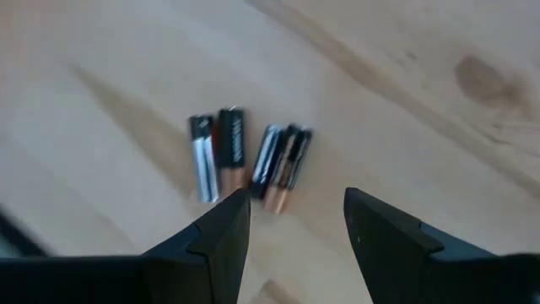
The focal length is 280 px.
(1) Putting the silver-and-black battery seen at column 201, row 122 and the copper-topped battery seen at column 297, row 138 in a lunchbox without changing their sideways order in the image, on which side does the silver-and-black battery seen at column 201, row 122 end up: left or right?
Solution: left
(2) Hauling the copper-topped battery seen at column 297, row 138 over to the silver-and-black battery seen at column 201, row 122, which side of the copper-topped battery seen at column 297, row 138 is the trailing side, right or left?
Solution: right
